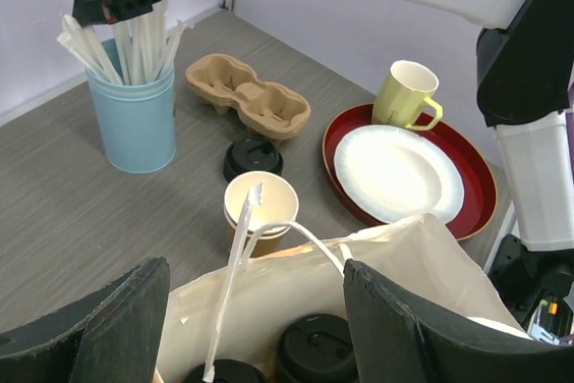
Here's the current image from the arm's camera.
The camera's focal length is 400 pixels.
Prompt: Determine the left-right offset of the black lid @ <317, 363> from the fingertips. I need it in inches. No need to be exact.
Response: right: 2 in

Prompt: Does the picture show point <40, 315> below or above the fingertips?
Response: below

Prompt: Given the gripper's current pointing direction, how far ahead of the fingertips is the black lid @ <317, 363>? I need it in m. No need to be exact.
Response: approximately 0.04 m

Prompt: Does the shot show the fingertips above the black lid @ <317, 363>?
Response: yes

